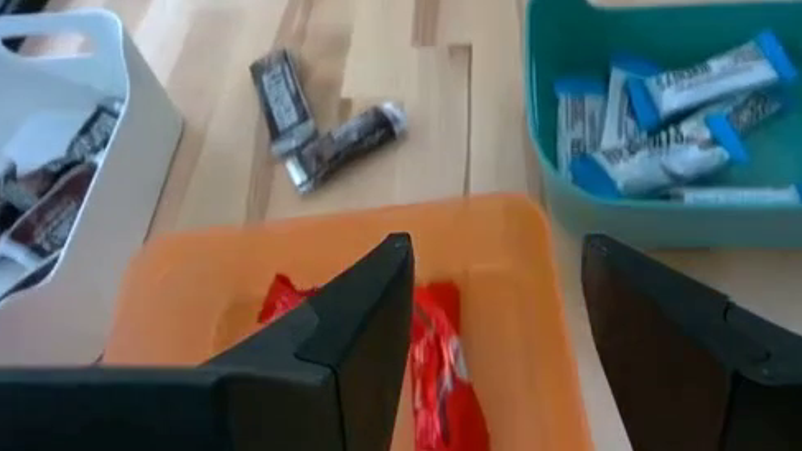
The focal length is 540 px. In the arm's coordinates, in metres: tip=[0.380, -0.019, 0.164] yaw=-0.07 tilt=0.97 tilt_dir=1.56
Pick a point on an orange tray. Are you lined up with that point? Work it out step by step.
Orange tray: at (200, 275)
Spot straight below the gripper: (508, 412)
Gap right in the image ≈ -0.142 m
Gap up in the image ≈ 0.054 m
Image right, in the arm's axes = (cos(yaw), sin(yaw)) = (cos(-0.07), sin(-0.07)) = (0.998, -0.070)
Image up, in the arm's axes = (-sin(yaw), cos(yaw)) = (0.070, 0.998)
Move = gap right × image right + gap up × image up = -0.142 × (0.998, -0.070) + 0.054 × (0.070, 0.998) = (-0.138, 0.064) m
New position = tip + move = (0.380, -0.019) + (-0.138, 0.064) = (0.242, 0.045) m
Distance to move = √((-0.138)² + 0.064²) = 0.152 m
Lined up (within 0.02 m)? 0.152 ≥ 0.02, so no
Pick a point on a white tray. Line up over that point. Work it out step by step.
White tray: at (5, 101)
Spot straight below the gripper: (508, 412)
Gap right in the image ≈ -0.318 m
Gap up in the image ≈ 0.186 m
Image right, in the arm's axes = (cos(yaw), sin(yaw)) = (cos(-0.07), sin(-0.07)) = (0.998, -0.070)
Image up, in the arm's axes = (-sin(yaw), cos(yaw)) = (0.070, 0.998)
Move = gap right × image right + gap up × image up = -0.318 × (0.998, -0.070) + 0.186 × (0.070, 0.998) = (-0.304, 0.208) m
New position = tip + move = (0.380, -0.019) + (-0.304, 0.208) = (0.076, 0.189) m
Distance to move = √((-0.304)² + 0.208²) = 0.368 m
Lined up already (within 0.02 m)? 0.368 ≥ 0.02, so no
